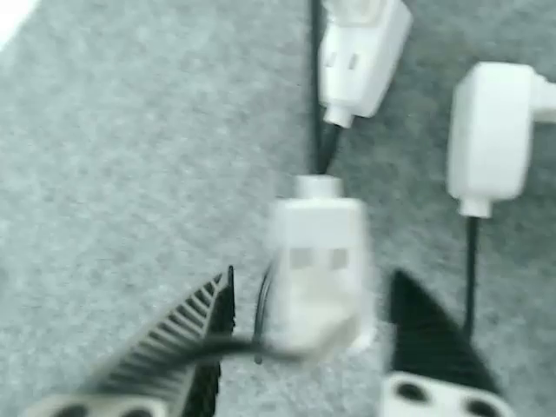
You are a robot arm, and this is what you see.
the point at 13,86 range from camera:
0.29 m
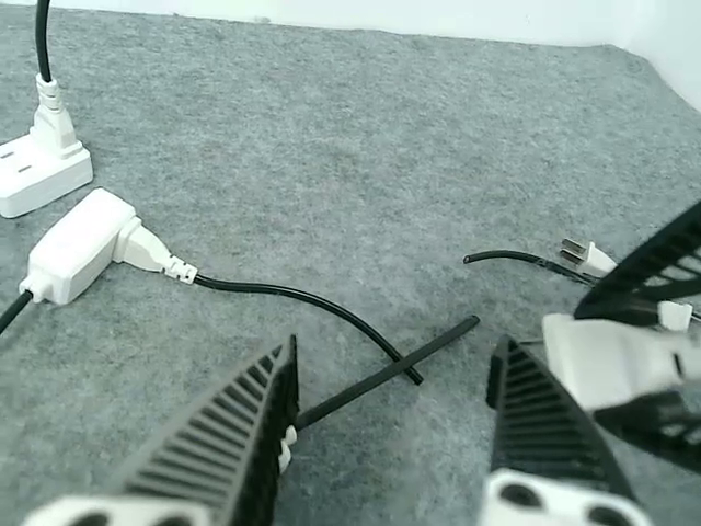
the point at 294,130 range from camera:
0.35 m
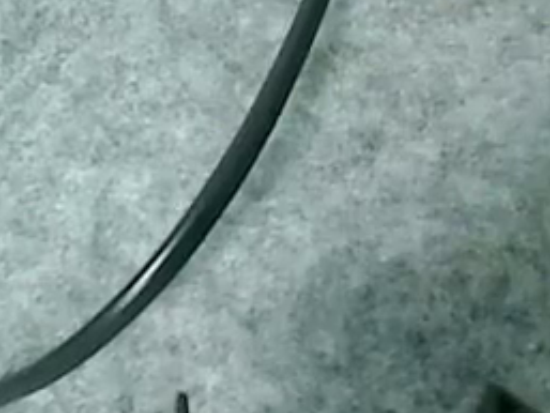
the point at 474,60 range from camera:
0.16 m
